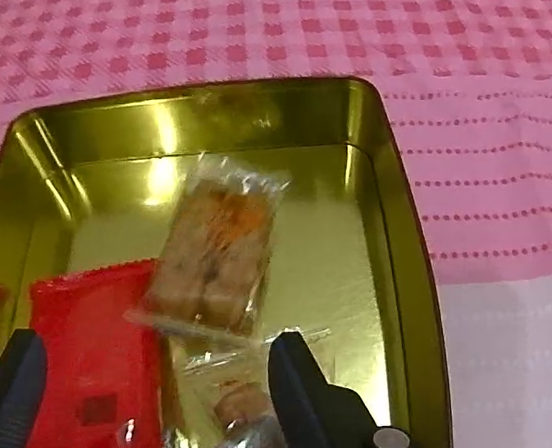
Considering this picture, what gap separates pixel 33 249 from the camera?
22.4cm

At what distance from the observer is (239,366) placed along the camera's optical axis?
19.6 centimetres

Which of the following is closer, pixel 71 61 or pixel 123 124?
pixel 123 124

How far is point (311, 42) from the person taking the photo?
310 millimetres

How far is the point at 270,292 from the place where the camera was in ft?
0.72

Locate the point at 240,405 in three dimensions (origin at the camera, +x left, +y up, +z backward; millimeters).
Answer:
(11, -66, -176)

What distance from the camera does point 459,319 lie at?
212 mm

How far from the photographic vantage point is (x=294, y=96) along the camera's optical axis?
0.748ft

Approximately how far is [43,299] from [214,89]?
0.12 m

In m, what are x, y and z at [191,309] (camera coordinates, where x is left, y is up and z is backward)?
(0.033, -0.034, -0.196)

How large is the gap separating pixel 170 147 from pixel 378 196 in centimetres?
10.8

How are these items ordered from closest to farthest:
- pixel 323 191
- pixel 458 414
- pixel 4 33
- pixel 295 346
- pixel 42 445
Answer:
pixel 295 346
pixel 42 445
pixel 458 414
pixel 323 191
pixel 4 33

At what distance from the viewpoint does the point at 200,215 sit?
219 mm

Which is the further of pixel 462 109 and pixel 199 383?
pixel 462 109

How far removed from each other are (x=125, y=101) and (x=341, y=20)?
171 mm

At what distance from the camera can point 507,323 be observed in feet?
0.69

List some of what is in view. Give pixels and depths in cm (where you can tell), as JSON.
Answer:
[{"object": "clear-wrapped pastry", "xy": [219, 257]}, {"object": "gold tin", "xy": [391, 179], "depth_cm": 21.0}, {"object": "red packet", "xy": [92, 376], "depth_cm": 16.4}]

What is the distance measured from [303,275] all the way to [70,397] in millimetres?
111
